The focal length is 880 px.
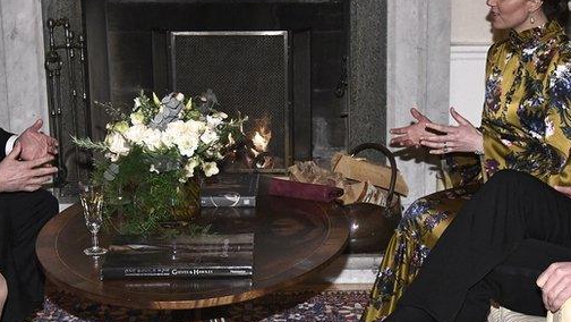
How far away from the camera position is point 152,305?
209cm

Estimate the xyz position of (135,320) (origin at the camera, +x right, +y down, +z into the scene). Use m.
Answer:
(-0.56, 0.60, 3.31)

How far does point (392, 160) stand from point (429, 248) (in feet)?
2.72

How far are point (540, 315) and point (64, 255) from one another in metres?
1.27

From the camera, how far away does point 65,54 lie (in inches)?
164

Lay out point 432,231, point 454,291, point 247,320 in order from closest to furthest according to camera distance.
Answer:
point 454,291 < point 432,231 < point 247,320

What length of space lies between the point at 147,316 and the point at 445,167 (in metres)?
1.25

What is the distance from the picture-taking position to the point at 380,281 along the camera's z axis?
288 cm

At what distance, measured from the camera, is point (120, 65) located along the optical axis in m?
4.40

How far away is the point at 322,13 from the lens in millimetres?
4274

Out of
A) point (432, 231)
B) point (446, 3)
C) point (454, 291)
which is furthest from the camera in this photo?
point (446, 3)

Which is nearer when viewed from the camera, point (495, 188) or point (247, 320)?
point (495, 188)

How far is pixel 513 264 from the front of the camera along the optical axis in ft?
7.58

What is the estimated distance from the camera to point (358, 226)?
145 inches

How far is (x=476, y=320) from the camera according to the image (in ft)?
7.43

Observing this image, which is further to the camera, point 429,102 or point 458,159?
point 429,102

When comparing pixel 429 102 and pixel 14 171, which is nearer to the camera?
pixel 14 171

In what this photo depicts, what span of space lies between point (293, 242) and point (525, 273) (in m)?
0.62

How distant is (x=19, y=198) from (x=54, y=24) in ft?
4.37

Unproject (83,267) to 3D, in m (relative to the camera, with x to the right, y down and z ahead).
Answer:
(-0.53, 0.28, 2.30)

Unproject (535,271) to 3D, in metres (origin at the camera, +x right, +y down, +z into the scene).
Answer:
(0.64, 0.28, 2.28)

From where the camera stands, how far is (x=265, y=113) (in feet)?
14.6

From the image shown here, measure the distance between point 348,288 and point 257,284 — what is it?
1.57m
